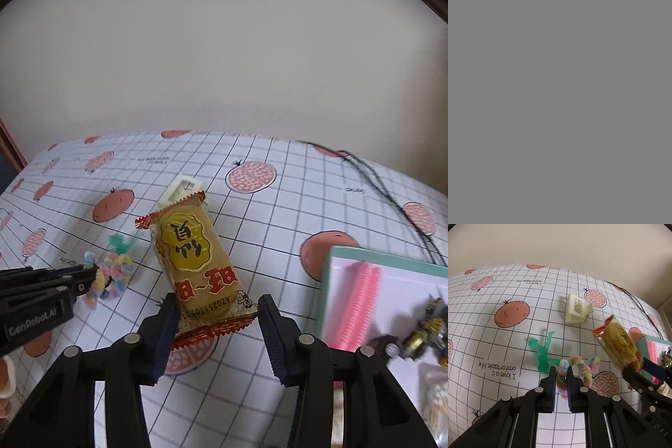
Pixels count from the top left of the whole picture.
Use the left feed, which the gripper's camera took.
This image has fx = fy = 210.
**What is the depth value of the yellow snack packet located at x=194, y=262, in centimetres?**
11.3cm.

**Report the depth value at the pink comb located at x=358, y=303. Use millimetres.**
129mm.

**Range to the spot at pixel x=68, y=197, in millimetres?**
303mm.

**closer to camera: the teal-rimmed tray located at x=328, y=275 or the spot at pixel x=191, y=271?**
The spot at pixel x=191, y=271.

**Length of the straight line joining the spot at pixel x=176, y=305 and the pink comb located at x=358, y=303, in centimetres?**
13.1cm.

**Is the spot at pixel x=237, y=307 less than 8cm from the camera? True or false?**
False.

